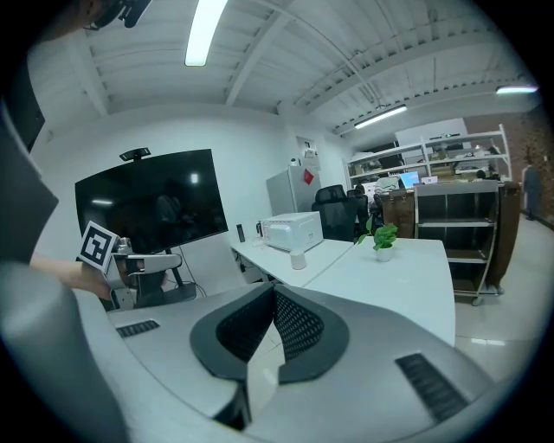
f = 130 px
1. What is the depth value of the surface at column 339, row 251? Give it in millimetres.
Its depth is about 813 millimetres.
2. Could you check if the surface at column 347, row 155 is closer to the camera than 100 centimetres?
No.
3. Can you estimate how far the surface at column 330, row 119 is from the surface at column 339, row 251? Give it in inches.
About 133.3 inches, straight-line.
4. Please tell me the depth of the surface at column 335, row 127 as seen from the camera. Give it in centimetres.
The surface at column 335, row 127 sits about 300.9 centimetres away.
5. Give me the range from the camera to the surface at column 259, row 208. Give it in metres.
Depth: 1.813 metres.
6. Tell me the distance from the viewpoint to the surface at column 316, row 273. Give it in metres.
Roughly 0.640 metres from the viewpoint.
